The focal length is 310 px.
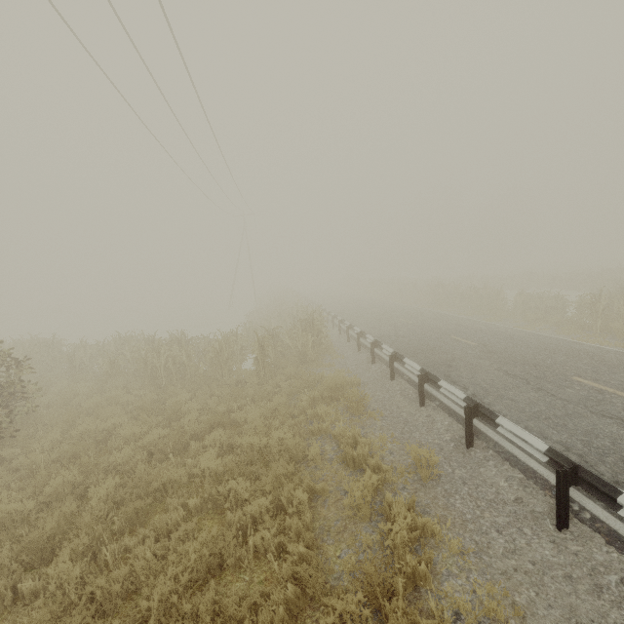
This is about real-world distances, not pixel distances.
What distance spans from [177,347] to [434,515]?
10.5 meters

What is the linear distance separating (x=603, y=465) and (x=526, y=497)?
1.49 meters

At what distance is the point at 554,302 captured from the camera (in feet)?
57.5

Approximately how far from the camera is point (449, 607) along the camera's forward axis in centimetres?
341

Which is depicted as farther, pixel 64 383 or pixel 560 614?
pixel 64 383

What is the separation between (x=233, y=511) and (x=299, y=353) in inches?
319

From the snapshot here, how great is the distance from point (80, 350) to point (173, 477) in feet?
40.7

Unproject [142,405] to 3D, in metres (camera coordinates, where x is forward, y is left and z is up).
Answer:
(9.27, 5.03, -2.77)

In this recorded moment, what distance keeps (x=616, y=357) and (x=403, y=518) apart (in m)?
10.3

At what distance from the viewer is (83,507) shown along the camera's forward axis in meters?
5.71

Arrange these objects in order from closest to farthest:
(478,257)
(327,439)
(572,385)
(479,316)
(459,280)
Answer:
(327,439)
(572,385)
(479,316)
(459,280)
(478,257)

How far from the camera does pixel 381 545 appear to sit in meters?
4.24

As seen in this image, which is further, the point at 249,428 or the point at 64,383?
the point at 64,383

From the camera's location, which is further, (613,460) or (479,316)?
(479,316)

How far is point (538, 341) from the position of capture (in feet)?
40.0

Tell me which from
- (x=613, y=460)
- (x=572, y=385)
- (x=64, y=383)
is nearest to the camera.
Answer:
(x=613, y=460)

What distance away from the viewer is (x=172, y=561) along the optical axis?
387 centimetres

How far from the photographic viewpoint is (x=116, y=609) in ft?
12.4

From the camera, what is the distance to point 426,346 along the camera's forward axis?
42.5ft

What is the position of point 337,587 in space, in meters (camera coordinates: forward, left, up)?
(3.60, -0.30, -3.17)
